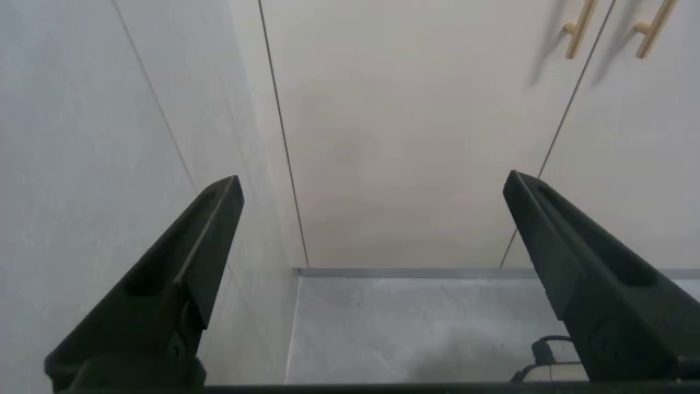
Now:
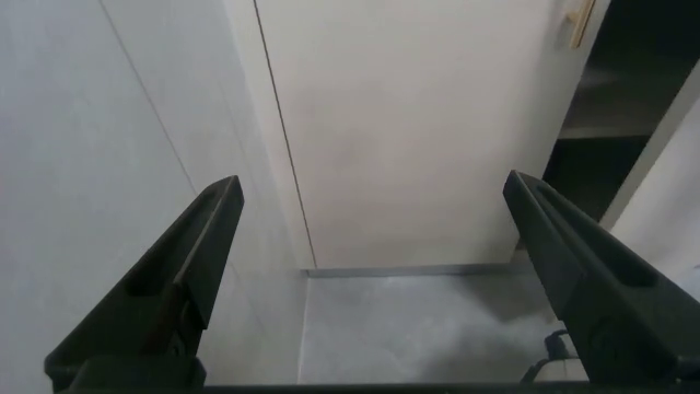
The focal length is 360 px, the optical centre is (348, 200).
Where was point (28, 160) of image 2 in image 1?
[28, 151]
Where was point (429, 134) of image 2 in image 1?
[426, 137]
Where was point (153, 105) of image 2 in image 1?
[155, 99]
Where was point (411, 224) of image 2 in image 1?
[405, 227]
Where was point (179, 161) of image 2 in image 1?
[178, 156]
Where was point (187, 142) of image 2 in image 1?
[187, 137]
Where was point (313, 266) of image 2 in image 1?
[305, 264]
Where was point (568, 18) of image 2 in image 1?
[565, 28]
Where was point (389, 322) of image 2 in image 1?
[380, 323]
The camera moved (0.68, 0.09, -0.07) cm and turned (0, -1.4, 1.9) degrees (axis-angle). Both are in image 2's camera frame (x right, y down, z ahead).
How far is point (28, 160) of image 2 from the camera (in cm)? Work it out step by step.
Match in image 1: (28, 151)
Lens distortion: small
With the camera's turn undone = (28, 151) rotated by (0, 1.4, -1.9) degrees = (42, 162)
Disparity in x = 42 − 28 = 14 px
Pixels from centre = 42 − 348 = -306 px
Depth = (focal length × move right − pixels from centre × move ahead) ÷ disparity = (360 × 0.68 − (-306) × (-0.07)) ÷ 14 = (244.8 − 21.42) ÷ 14 = 223.38 ÷ 14 = 16.0 cm
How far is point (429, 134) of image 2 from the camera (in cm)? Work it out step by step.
Match in image 1: (426, 137)
Lens distortion: small
With the camera's turn undone = (426, 137) rotated by (0, 1.4, -1.9) degrees = (433, 134)
Disparity in x = 433 − 429 = 4 px, too small to triangulate
Estimated depth ≈ 50.3 cm
